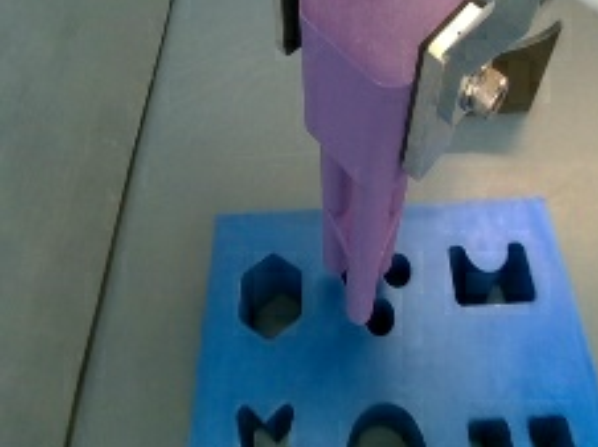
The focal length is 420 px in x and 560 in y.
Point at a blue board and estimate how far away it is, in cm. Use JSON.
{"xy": [480, 363], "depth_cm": 23.8}
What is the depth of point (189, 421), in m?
0.274
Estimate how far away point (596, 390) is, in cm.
22.9
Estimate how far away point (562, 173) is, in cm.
35.2
